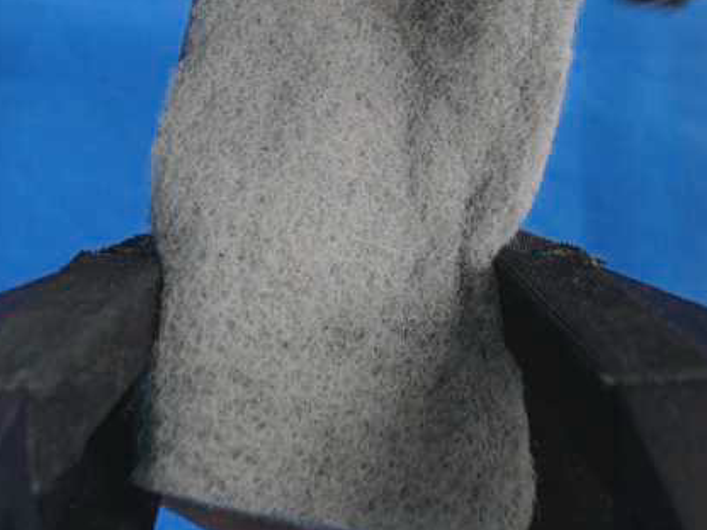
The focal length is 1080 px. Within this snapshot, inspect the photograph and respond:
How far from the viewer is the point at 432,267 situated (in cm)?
13.5

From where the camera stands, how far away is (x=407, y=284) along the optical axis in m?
0.13

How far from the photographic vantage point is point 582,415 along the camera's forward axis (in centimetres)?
10.8

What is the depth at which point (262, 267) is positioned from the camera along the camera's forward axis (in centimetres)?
13.0

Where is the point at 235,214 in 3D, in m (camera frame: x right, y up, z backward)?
(-0.014, 0.006, -0.131)

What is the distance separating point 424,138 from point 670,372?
2.02 inches

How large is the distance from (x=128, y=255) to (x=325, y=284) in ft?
0.09

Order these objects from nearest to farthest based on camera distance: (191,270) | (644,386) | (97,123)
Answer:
(644,386) < (191,270) < (97,123)

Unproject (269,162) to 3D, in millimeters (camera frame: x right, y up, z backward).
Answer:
(-10, 13, -133)

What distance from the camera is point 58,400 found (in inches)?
4.00

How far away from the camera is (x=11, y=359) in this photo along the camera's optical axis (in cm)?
10.1

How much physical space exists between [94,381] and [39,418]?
19 mm

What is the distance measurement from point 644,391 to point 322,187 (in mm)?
52

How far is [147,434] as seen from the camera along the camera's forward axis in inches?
4.99

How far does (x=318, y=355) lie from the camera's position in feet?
0.43

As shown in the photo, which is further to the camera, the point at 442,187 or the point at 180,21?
the point at 180,21

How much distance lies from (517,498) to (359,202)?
40 mm

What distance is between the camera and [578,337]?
111 millimetres

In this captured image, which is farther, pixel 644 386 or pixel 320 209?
pixel 320 209

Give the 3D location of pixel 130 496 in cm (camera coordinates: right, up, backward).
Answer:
(-2.7, -2.9, -13.4)

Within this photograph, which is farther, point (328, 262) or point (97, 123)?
point (97, 123)

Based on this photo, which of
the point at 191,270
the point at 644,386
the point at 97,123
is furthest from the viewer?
the point at 97,123

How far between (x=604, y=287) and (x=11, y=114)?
0.23 meters
